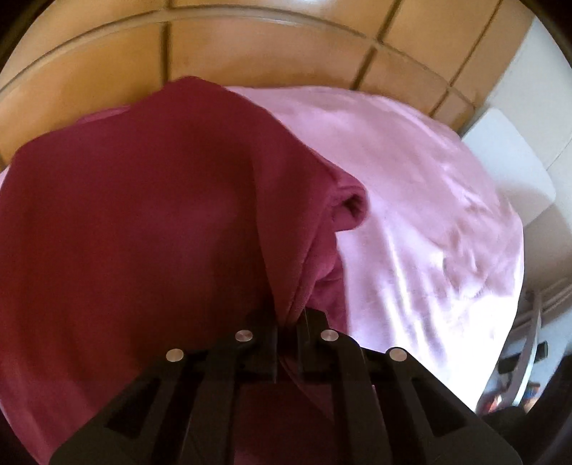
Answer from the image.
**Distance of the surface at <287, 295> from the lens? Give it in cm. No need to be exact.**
9 centimeters

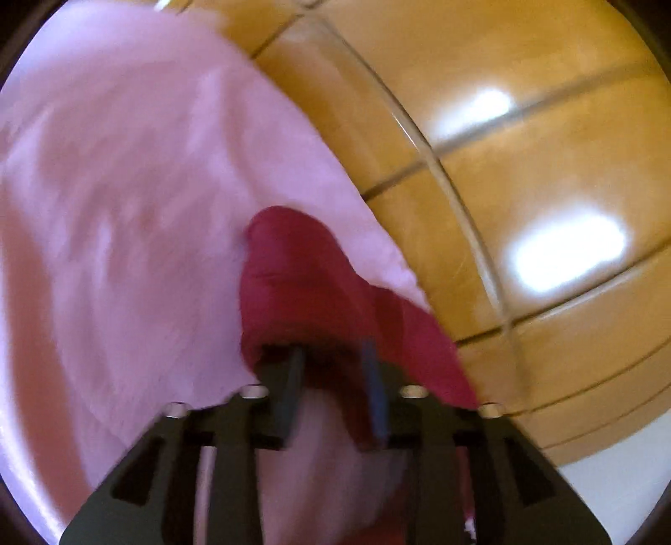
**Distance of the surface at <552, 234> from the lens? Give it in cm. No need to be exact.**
33 centimeters

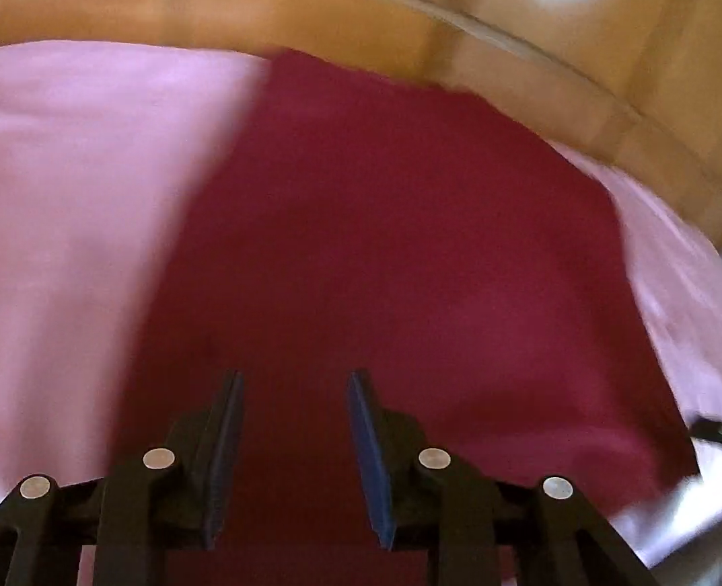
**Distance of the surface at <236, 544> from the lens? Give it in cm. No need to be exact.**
15 centimeters

